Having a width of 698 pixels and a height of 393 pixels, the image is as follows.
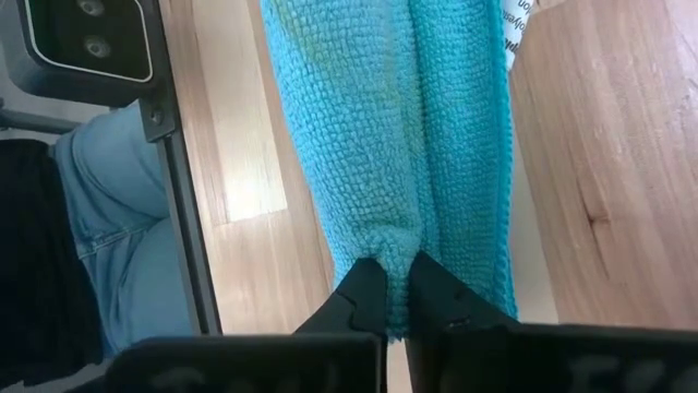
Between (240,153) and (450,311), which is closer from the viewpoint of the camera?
(450,311)

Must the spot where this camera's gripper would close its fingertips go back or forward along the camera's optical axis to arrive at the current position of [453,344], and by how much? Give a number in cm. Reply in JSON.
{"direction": "back", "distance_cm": 5.1}

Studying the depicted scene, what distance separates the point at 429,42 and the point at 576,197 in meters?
0.06

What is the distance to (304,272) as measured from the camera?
157mm

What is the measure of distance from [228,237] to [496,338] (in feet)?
0.50

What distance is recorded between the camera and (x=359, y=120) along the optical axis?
100 mm

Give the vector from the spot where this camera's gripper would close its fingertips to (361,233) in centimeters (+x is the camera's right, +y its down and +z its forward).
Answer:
(-0.7, -0.9, -0.9)

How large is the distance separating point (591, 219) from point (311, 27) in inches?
3.84

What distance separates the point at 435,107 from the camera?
10.9cm

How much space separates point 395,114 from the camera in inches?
4.05

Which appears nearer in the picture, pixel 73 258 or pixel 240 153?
pixel 240 153

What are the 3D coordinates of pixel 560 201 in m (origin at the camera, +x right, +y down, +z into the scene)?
(0.062, 0.001, 0.104)

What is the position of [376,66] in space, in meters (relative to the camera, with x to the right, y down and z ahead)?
(0.008, -0.038, 0.101)

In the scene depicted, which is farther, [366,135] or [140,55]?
[140,55]

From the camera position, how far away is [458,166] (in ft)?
0.35

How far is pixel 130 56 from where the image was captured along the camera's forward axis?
0.574ft

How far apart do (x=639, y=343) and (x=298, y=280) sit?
5.40 inches

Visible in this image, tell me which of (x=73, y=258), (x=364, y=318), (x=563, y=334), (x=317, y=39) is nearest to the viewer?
(x=563, y=334)

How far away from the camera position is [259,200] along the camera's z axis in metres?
0.17

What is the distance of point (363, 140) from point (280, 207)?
7.3 centimetres

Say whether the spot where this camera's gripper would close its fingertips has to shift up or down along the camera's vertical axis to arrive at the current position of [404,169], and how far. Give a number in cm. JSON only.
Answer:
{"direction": "up", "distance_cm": 2.7}

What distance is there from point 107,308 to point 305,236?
1.188 feet

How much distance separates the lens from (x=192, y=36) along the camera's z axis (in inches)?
6.97

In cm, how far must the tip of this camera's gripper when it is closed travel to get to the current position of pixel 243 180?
9.0

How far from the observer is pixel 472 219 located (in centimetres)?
10.7

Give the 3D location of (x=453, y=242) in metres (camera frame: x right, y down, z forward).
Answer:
(0.032, 0.014, 0.109)

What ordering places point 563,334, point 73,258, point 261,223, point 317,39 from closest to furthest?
1. point 563,334
2. point 317,39
3. point 261,223
4. point 73,258
